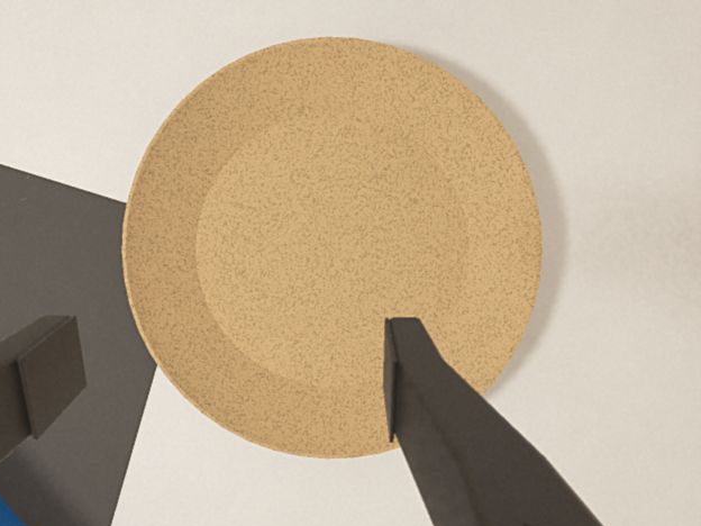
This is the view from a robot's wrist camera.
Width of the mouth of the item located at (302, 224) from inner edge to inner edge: 24.9 cm
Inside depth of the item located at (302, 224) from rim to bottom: 2.4 cm
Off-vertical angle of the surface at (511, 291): 56°
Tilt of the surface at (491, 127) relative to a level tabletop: 39°
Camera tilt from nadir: 3°
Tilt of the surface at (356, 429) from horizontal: 34°
